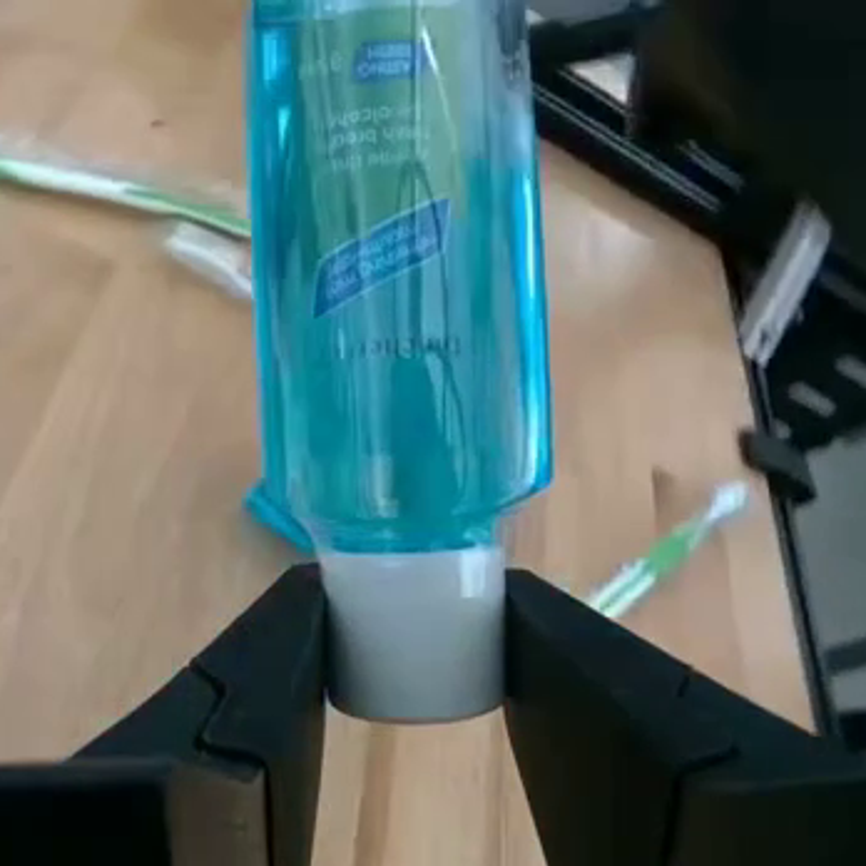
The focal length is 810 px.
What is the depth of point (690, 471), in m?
0.43
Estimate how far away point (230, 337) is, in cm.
32.7
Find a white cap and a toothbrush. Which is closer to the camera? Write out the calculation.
White cap: at (416, 600), depth ≈ 9.2 cm
Toothbrush: at (655, 568), depth ≈ 37.3 cm
Comparison: 9.2 < 37.3
Closer to the camera: white cap
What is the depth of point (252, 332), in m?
0.33
